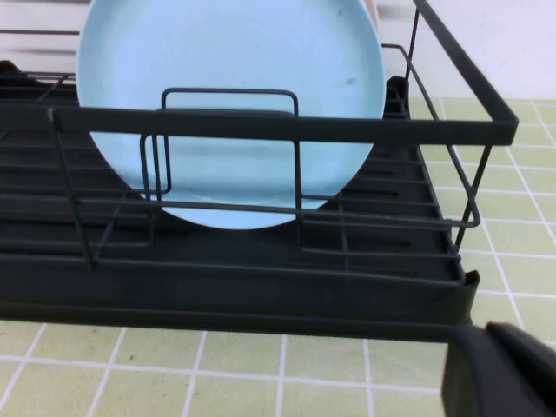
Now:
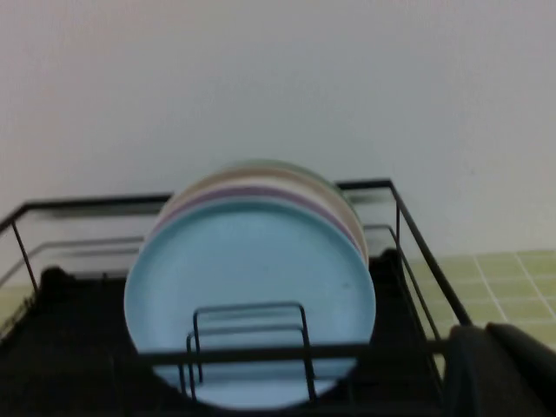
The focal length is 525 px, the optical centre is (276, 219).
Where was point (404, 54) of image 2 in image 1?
out of view
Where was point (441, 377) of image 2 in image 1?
[441, 207]
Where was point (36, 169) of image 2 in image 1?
out of view
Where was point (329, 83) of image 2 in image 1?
out of view
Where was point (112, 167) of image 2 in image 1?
out of view
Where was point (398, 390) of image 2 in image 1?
[391, 214]
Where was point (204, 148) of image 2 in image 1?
out of view
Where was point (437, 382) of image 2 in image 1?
[437, 209]
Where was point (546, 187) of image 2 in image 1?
out of view
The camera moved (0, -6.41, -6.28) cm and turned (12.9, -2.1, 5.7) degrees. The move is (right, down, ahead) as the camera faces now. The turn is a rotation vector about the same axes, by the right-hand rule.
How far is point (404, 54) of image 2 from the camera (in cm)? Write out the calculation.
In image 1: out of view, so can't triangulate
Depth: about 49.4 cm
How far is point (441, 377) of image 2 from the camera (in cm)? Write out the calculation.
In image 1: (441, 207)
Lens distortion: small
Without the rotation = (441, 207) rotated by (-12.9, 2.1, -5.7) degrees = (469, 309)
Shift in y = 309 - 377 = -68 px
Pixels from centre = 309 - 219 = 90 px
Depth = (focal length * move down - pixels from centre * move ahead) / shift = (525 * (-6.41) - 90 * (-6.28)) / (-68) = (-3365.25 - (-565.2)) / (-68) = -2800.05 / (-68) = 41.2 cm
